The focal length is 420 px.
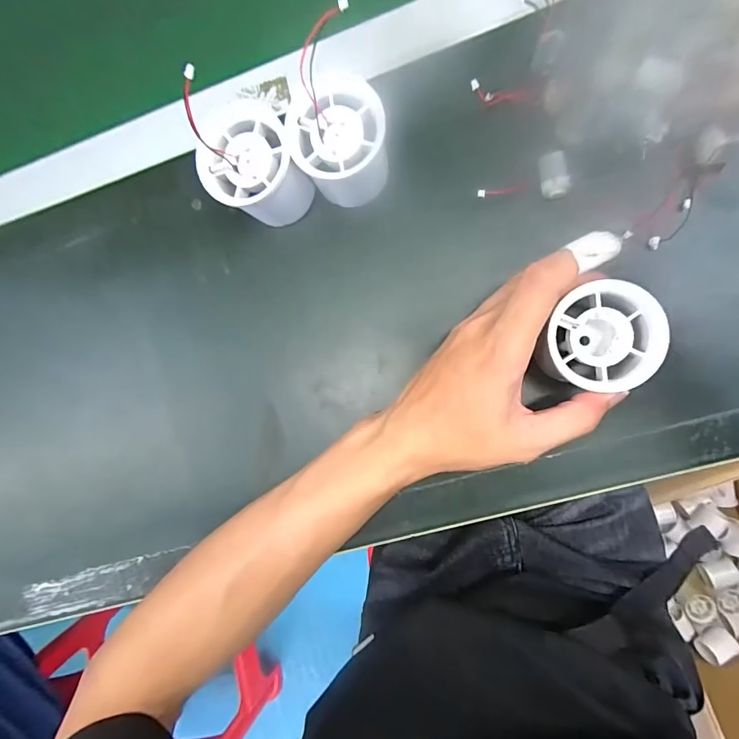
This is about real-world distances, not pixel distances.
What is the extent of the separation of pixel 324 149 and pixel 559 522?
1.243 ft

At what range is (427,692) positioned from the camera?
0.307 meters

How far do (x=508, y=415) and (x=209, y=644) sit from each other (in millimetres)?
212

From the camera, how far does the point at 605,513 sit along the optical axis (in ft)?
1.287

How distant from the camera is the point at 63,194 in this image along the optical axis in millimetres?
383

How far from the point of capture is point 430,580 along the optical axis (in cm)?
39.9

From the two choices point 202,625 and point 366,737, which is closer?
point 202,625

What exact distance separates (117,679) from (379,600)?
0.237m

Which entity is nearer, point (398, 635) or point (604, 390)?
point (604, 390)

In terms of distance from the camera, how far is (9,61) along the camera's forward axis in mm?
869

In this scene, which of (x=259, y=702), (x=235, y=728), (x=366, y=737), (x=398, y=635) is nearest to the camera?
(x=366, y=737)

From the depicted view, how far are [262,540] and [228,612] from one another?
45mm

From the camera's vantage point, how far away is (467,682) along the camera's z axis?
0.315 meters

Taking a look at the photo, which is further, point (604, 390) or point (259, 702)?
point (259, 702)

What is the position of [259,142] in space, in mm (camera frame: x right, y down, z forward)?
(-65, -134, 246)

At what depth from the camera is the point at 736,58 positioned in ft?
0.711

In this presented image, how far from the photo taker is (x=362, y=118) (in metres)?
0.239

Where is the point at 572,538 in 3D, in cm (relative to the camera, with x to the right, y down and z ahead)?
(19.0, 15.8, 39.0)

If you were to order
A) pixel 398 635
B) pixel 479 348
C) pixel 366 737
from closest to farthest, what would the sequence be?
pixel 479 348 → pixel 366 737 → pixel 398 635

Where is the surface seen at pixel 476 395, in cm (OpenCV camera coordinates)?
(5.3, 1.3, 20.5)

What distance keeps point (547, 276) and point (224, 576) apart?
0.239 m

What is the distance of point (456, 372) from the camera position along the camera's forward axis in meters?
0.213

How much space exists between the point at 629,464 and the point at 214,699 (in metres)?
1.306
